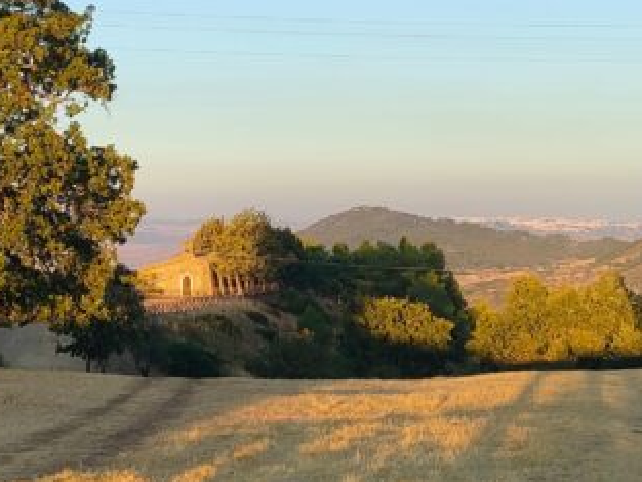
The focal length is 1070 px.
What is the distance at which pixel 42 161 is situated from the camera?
32.1 m

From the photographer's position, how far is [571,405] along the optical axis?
24.9 metres

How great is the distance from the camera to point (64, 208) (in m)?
33.8

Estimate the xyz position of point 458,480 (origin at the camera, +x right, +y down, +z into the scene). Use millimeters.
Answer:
(1747, 3066, 14024)

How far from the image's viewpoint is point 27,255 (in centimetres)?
3231

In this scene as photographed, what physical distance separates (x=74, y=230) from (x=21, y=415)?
11.3 meters

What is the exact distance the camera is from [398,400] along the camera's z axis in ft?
87.8

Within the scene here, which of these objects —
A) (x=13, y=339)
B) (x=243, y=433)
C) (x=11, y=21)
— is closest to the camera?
(x=243, y=433)

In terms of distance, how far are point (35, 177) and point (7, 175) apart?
86 cm

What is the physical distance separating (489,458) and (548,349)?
6682 cm

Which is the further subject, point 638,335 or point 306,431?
point 638,335

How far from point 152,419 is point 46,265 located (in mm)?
11278

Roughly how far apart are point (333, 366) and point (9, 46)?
49.6m

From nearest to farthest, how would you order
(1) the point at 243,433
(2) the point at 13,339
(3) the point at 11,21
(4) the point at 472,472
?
(4) the point at 472,472
(1) the point at 243,433
(3) the point at 11,21
(2) the point at 13,339

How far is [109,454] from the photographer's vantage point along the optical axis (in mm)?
17882

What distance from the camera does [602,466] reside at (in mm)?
15500

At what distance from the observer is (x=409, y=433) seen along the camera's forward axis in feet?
62.6

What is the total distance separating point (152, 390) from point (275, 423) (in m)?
9.09

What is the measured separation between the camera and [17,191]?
32315mm

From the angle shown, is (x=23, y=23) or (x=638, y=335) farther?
(x=638, y=335)

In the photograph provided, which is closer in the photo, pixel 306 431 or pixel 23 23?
pixel 306 431

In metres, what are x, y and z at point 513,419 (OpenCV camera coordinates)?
(3.77, 3.50, 21.54)

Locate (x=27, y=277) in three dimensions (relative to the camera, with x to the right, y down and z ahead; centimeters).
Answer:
(-911, 115, 3287)
